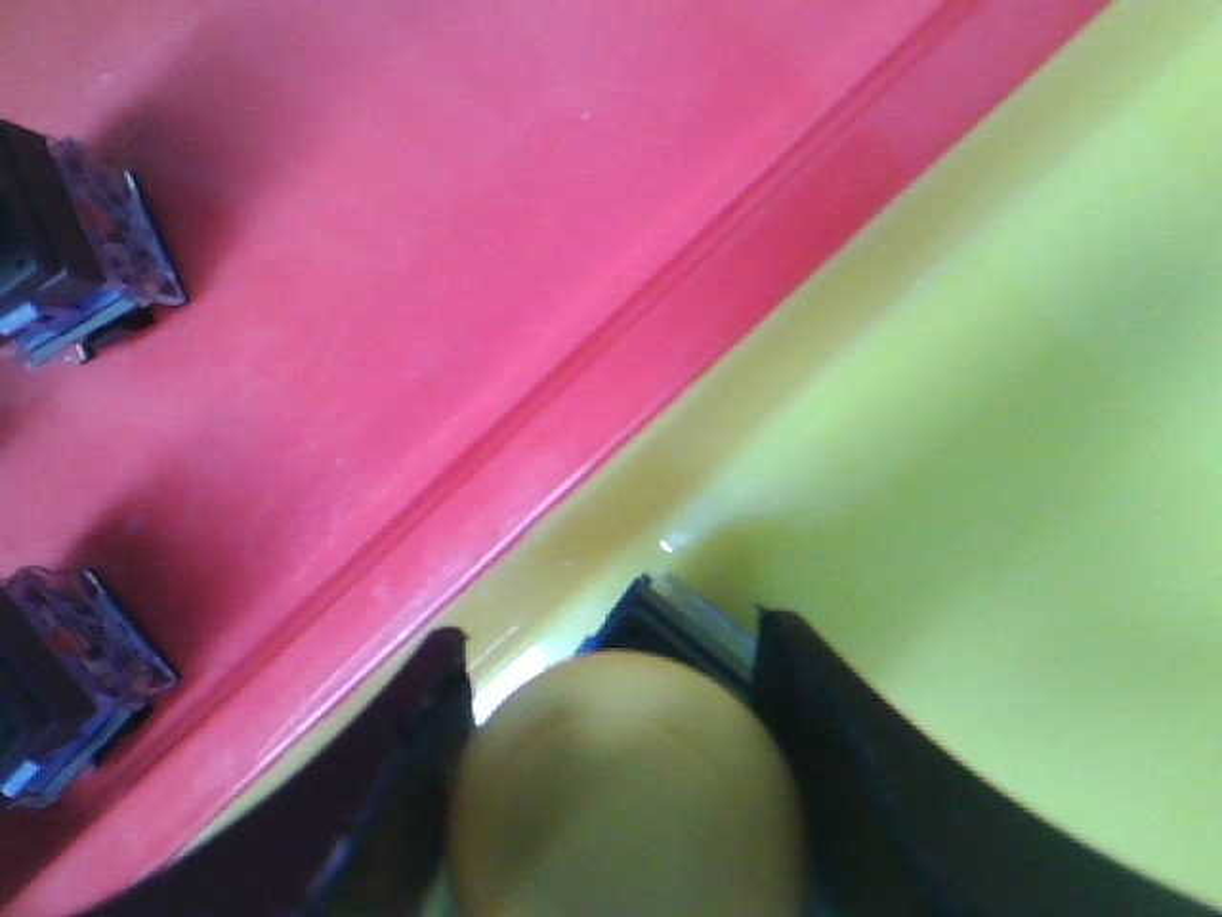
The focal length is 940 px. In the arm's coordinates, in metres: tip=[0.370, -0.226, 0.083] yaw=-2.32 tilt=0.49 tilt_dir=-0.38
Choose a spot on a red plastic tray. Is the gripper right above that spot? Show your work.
Red plastic tray: pixel (468, 230)
Going straight down, the gripper lands at: (629, 694)
Error right in the picture ≈ -0.043 m
Error up in the picture ≈ 0.082 m
Picture right, in the arm's axes = (cos(yaw), sin(yaw)) = (cos(-2.32), sin(-2.32)) = (-0.681, -0.732)
Picture up, in the arm's axes = (-sin(yaw), cos(yaw)) = (0.732, -0.681)
Move = error right × picture right + error up × picture up = -0.043 × (-0.681, -0.732) + 0.082 × (0.732, -0.681) = (0.089, -0.024) m
Target = tip + move = (0.370, -0.226) + (0.089, -0.024) = (0.459, -0.250) m
Length of the move = √(0.089² + (-0.024)²) = 0.092 m
Lined up (within 0.02 m)? 0.092 ≥ 0.02, so no
